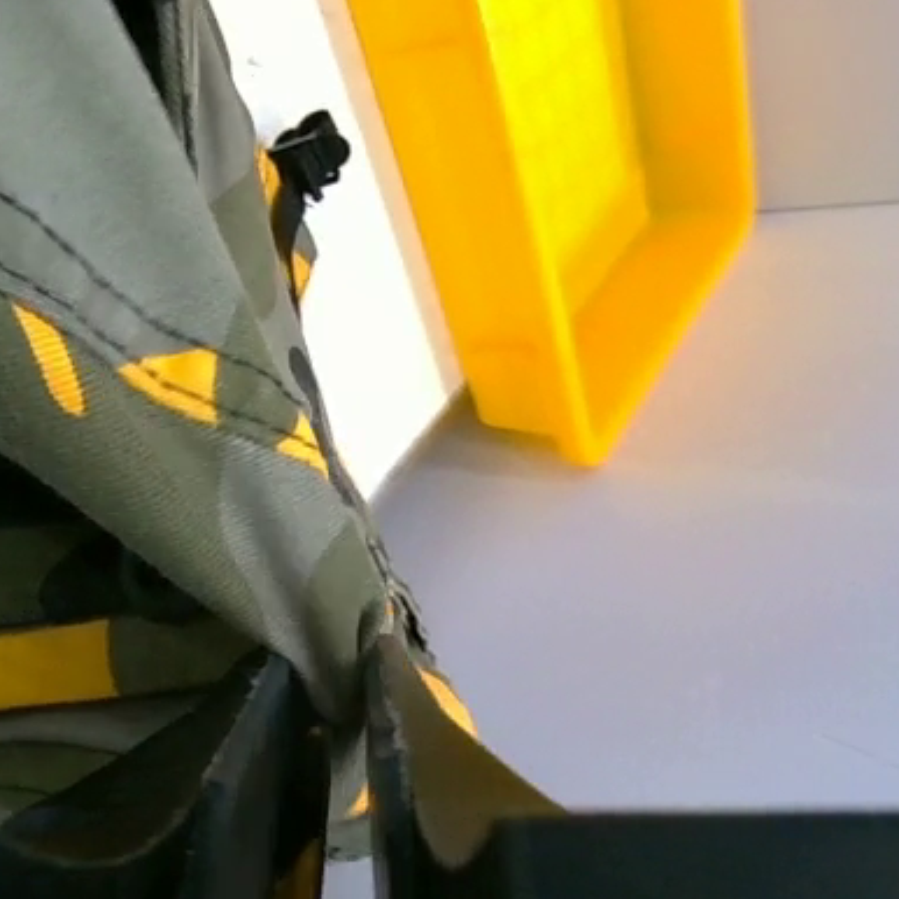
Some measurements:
(1) left shift needed to align gripper with the yellow tray seen at (425, 192)?
(A) Yes
(B) No
Solution: B
(2) Tell me the along-axis distance from the gripper's tips to the yellow tray seen at (425, 192).
(A) 55.4cm
(B) 26.3cm
(C) 116.8cm
(D) 246.4cm
Solution: B
